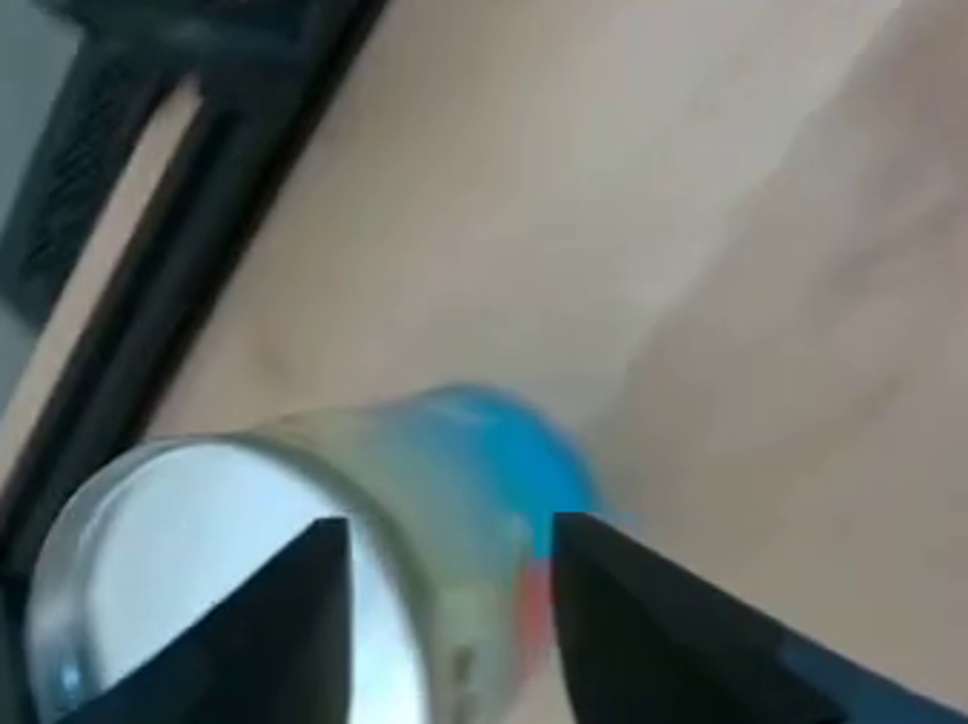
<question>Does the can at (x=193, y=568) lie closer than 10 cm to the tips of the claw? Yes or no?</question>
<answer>yes</answer>
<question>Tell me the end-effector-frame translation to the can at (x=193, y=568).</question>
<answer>3.7 cm left; 2.2 cm down; 3.5 cm forward</answer>
